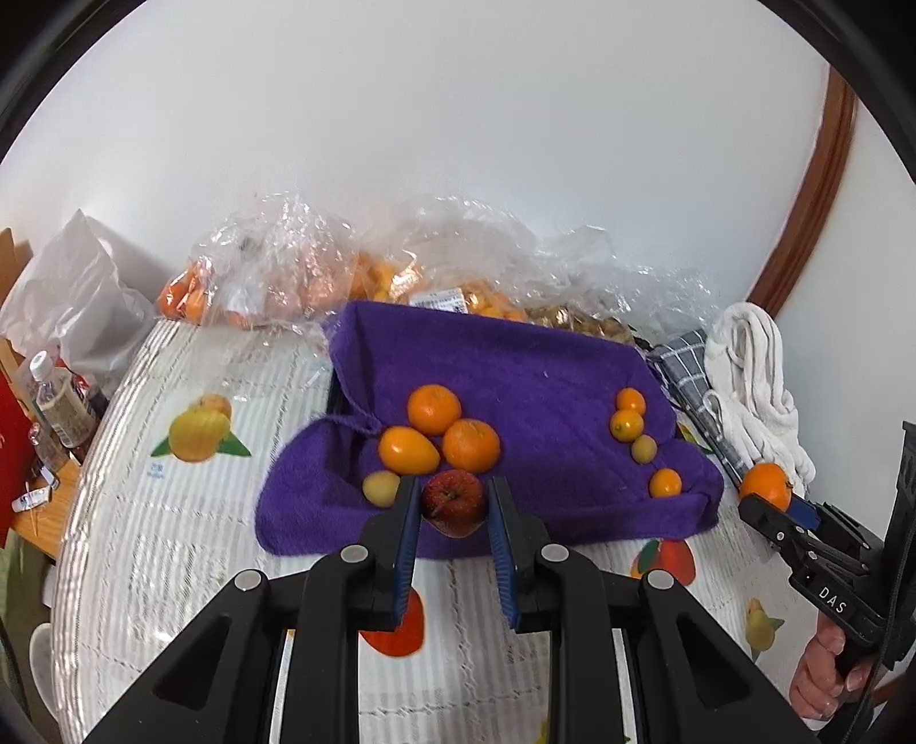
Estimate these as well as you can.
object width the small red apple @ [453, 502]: 24 mm
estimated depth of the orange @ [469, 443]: 241 mm
